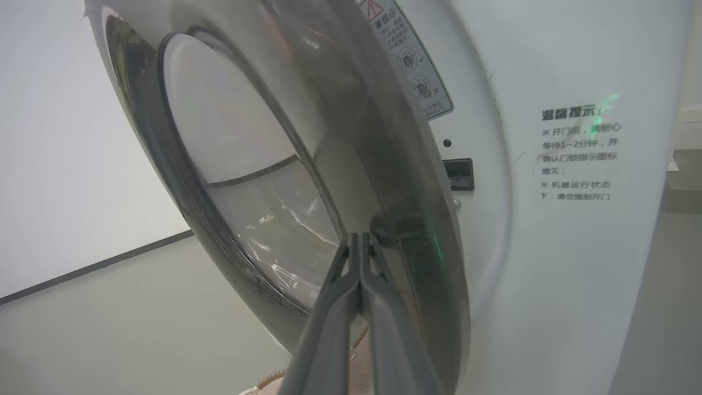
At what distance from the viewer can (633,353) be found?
5.27 inches

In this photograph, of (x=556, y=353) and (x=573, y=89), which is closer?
(x=573, y=89)

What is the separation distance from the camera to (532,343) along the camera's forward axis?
0.549ft

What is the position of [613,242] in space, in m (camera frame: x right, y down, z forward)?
(0.118, 0.020, 0.115)

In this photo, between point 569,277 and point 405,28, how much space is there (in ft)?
0.492

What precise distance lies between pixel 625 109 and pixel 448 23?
75 mm

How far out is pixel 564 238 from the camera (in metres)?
0.127

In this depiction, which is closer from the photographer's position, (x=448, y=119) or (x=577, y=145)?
(x=577, y=145)

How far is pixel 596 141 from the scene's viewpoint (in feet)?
0.336

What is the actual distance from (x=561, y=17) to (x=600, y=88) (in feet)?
0.097

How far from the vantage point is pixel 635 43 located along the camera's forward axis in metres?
0.084

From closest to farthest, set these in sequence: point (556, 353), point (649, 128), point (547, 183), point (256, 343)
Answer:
point (649, 128) → point (547, 183) → point (556, 353) → point (256, 343)

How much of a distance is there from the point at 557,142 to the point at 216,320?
0.971 metres

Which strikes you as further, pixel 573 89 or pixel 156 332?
pixel 156 332

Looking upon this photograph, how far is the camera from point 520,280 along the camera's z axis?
0.151 meters

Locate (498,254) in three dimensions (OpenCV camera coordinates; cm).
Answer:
(8.7, 3.3, 15.6)

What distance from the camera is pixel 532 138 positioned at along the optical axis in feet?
0.379

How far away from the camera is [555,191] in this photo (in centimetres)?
11.9

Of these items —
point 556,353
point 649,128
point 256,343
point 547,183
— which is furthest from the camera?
point 256,343

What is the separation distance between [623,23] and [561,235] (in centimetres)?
8.9

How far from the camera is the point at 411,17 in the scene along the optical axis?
124 millimetres

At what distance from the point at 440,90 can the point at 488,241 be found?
9.1 cm

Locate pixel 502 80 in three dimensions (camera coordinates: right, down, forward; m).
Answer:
(0.065, -0.050, 0.112)
